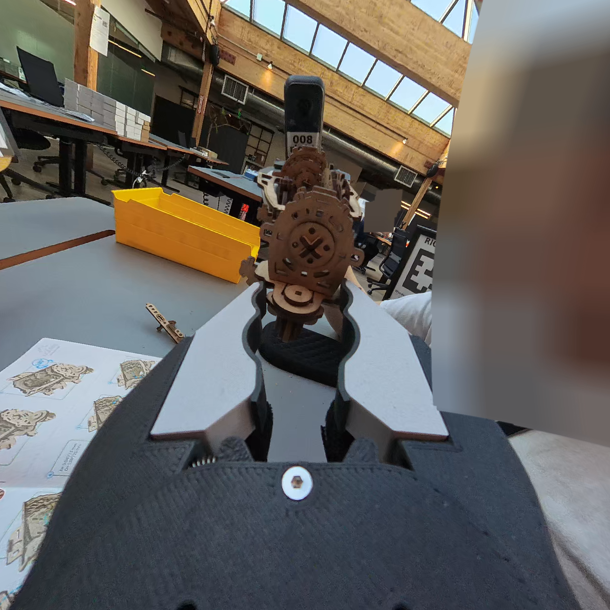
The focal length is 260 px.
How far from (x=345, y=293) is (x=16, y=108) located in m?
2.474

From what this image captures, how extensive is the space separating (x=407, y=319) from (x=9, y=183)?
11.492 ft

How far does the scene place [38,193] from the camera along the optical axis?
7.696ft

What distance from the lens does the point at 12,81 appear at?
361.5cm

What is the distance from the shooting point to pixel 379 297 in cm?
389.9

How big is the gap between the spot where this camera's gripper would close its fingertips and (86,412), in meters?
0.241

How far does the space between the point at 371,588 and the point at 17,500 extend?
0.825ft

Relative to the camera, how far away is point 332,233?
0.126 m

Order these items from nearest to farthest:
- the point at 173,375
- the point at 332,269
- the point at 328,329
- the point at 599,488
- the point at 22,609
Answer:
the point at 22,609 < the point at 173,375 < the point at 332,269 < the point at 599,488 < the point at 328,329

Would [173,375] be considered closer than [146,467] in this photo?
No

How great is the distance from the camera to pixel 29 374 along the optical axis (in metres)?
0.245

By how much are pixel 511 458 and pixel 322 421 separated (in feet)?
1.025

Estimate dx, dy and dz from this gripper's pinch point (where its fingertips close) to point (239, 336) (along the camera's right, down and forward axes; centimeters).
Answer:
(-2.3, 2.6, -6.0)

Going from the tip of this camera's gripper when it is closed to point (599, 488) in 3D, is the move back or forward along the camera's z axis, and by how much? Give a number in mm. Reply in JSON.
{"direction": "forward", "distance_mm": 67}

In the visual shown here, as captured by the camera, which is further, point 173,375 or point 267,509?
point 173,375

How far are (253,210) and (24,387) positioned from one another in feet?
5.616

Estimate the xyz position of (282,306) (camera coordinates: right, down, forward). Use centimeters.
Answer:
(-1.1, 0.1, 13.1)

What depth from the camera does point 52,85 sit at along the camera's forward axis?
271.5 centimetres

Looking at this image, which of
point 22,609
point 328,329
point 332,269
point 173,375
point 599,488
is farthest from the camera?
point 328,329

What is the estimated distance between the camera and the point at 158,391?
7.3 cm

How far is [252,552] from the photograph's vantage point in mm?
42

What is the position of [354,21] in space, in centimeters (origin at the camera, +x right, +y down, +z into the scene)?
(63.4, -366.5, 330.4)

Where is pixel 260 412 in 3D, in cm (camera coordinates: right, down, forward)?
(-1.3, 3.3, 7.8)

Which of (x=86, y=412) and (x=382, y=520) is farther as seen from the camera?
(x=86, y=412)

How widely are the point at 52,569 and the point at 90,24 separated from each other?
5146mm

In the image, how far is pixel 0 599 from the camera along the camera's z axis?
132 mm

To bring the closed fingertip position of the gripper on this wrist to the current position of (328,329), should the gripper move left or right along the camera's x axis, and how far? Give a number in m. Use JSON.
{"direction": "right", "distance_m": 0.055}
